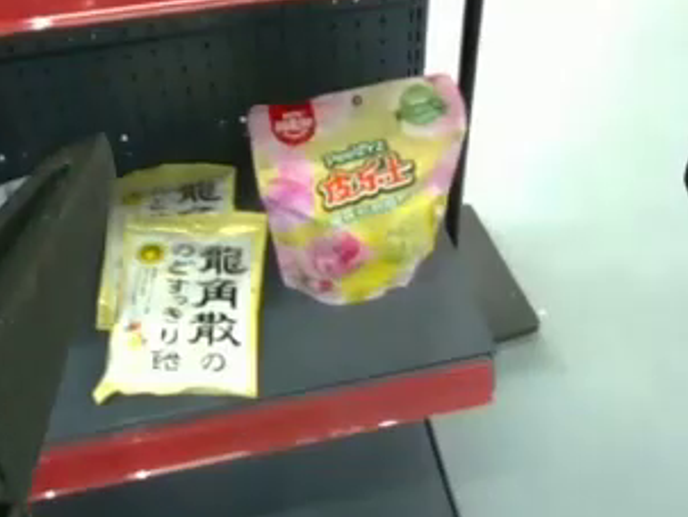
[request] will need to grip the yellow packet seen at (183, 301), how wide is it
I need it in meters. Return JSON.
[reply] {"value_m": 0.119}
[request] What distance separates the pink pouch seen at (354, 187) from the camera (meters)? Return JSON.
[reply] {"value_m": 0.602}
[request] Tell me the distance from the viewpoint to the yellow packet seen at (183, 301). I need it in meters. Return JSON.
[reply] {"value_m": 0.651}
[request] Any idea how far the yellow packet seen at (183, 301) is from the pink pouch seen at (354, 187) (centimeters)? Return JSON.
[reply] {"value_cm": 18.3}
